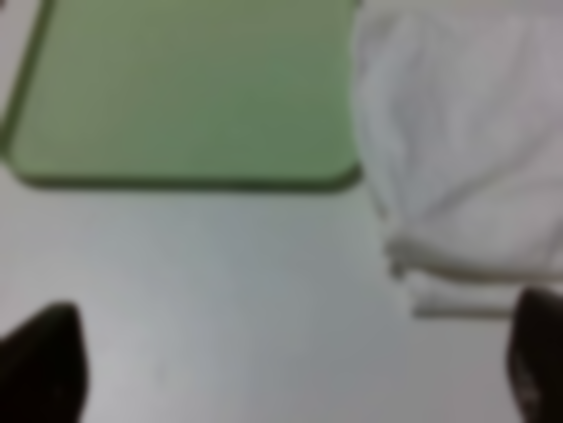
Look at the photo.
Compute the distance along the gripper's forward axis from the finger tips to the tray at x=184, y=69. 339 mm
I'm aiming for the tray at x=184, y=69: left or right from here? left
